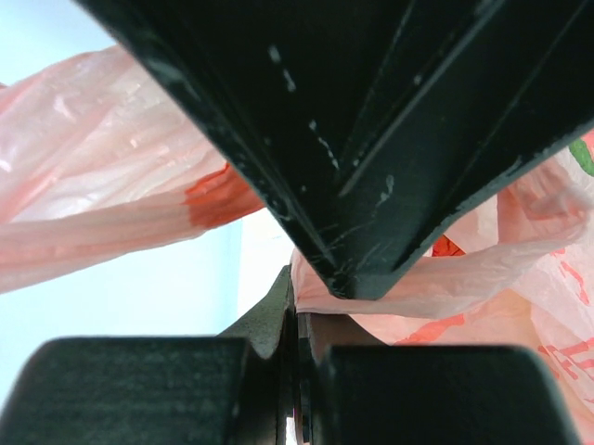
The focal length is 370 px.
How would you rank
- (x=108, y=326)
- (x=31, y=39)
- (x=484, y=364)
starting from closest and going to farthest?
(x=484, y=364), (x=31, y=39), (x=108, y=326)

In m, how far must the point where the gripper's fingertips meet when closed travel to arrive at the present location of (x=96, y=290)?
0.42

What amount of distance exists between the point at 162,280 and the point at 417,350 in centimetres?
54.4

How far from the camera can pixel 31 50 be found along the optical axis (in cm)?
39.3

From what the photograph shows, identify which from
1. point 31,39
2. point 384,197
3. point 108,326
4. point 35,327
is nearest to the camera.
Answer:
point 384,197

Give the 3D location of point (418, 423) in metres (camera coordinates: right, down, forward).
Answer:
(0.009, 0.016, 0.029)

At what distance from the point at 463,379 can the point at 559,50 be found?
0.04 m

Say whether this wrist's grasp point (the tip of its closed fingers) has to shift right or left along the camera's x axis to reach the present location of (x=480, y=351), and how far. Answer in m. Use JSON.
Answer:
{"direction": "right", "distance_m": 0.018}

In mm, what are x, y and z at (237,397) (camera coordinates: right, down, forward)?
(-6, 16, 33)

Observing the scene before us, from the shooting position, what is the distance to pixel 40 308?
428mm

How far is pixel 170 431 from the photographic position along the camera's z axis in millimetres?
29

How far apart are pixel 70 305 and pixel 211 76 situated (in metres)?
0.51

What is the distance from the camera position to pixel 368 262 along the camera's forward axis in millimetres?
73

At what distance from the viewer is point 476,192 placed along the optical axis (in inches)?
2.24

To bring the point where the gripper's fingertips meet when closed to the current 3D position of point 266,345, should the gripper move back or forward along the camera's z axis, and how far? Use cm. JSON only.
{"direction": "back", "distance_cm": 7.9}

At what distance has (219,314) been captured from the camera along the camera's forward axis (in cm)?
60.1

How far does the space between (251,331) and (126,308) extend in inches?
19.11

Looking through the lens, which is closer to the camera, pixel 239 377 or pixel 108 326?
pixel 239 377

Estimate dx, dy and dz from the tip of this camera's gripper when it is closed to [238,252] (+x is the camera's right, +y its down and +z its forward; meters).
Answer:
(-0.103, 0.028, 0.444)

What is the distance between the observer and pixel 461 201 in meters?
0.06

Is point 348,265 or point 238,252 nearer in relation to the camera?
point 348,265

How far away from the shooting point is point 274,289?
0.370ft

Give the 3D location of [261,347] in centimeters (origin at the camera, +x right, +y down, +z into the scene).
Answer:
(-0.8, 2.3, 6.7)

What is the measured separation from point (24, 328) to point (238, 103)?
0.51 metres

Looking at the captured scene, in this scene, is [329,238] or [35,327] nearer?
[329,238]

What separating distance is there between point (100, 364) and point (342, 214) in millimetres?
41

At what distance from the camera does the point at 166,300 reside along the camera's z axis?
53.6 cm
